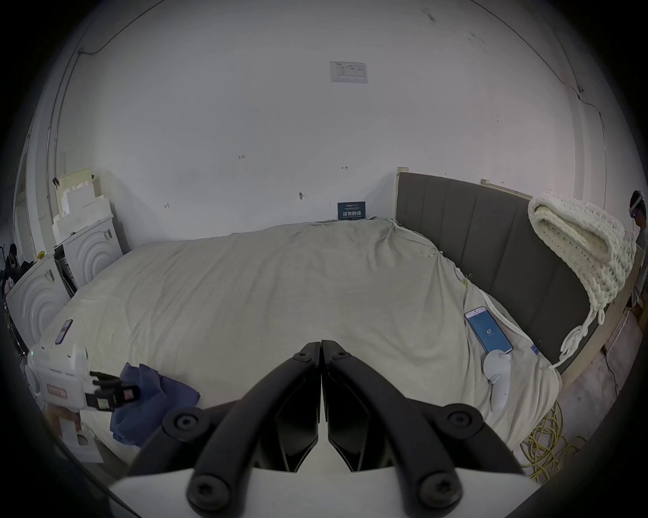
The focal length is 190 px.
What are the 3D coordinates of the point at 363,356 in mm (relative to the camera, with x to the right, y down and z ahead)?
(77, 194, 346)

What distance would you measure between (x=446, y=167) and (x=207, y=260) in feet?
5.107

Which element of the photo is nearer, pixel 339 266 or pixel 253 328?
pixel 253 328

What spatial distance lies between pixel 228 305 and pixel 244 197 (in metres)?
0.812

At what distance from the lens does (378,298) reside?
49.1 cm

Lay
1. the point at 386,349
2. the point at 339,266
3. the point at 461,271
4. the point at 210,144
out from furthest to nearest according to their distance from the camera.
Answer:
the point at 210,144, the point at 339,266, the point at 461,271, the point at 386,349

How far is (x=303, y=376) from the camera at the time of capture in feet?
0.233

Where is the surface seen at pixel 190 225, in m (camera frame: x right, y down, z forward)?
(-0.937, -0.237, 1.117)

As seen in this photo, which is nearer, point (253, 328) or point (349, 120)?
point (253, 328)

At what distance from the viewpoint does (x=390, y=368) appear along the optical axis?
12.38 inches

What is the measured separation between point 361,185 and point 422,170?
0.441 metres

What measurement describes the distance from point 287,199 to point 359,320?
906 mm

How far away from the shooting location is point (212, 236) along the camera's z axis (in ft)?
3.829

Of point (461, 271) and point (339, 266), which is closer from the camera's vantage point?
point (461, 271)

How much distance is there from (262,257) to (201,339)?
424 mm

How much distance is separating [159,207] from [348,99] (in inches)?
57.80

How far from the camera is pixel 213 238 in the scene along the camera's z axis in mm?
1046

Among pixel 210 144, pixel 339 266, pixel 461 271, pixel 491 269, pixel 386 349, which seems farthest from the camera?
pixel 210 144

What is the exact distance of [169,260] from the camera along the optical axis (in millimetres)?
798

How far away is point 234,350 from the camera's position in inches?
14.34

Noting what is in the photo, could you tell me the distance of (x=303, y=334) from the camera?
40.8 centimetres

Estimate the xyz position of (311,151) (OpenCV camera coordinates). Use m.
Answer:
(-0.078, -0.631, 1.003)

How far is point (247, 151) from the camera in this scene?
3.157 ft
